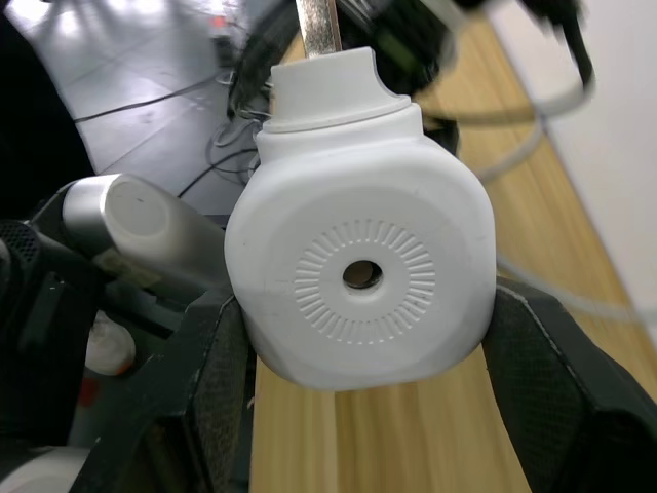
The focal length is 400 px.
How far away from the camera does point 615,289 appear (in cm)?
32.1

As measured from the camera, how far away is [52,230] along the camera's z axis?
0.312 m

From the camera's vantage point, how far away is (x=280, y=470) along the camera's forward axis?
0.812 feet

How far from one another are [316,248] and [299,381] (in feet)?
0.106

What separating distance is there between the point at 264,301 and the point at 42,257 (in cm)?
25.3

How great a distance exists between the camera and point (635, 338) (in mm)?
297

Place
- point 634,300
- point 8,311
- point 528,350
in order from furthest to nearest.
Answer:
1. point 634,300
2. point 8,311
3. point 528,350

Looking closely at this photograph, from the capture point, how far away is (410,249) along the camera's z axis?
82 millimetres

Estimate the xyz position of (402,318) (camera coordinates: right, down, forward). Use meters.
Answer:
(0.017, 0.016, 0.087)

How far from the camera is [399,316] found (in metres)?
0.086

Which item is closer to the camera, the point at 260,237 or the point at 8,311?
the point at 260,237

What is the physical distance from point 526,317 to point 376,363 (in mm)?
33

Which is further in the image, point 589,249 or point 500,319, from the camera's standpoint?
point 589,249

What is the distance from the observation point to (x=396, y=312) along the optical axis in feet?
0.283

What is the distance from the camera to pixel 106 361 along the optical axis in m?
0.826

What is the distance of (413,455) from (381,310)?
0.696ft

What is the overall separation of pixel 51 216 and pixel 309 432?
26.1cm

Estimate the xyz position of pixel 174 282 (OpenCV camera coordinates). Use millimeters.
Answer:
(-142, 34, 369)

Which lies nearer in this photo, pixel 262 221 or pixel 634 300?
pixel 262 221

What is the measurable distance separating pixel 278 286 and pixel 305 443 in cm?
21.1

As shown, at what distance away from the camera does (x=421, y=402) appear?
0.892 ft

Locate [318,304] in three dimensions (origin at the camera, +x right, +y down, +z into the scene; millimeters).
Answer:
(-2, 12, 85)

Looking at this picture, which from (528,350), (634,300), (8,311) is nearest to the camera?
(528,350)
